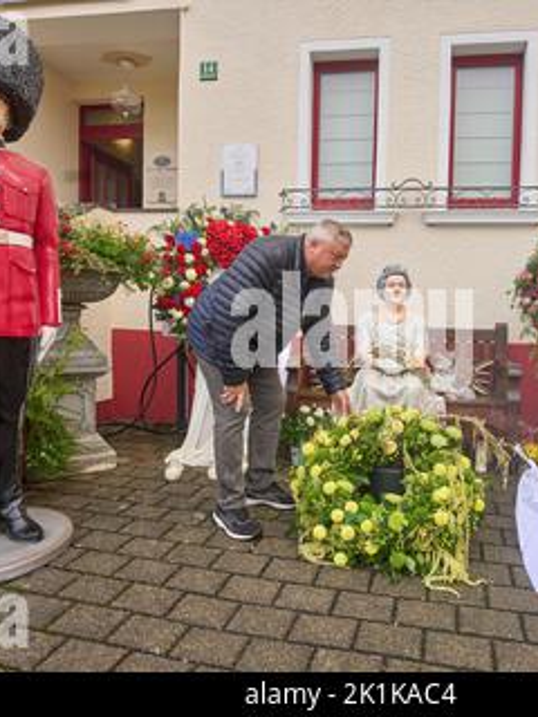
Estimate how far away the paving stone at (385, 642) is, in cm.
210.5
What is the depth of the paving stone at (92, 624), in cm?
215.4
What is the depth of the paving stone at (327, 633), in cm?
215.2
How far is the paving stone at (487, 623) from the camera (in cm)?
224.5
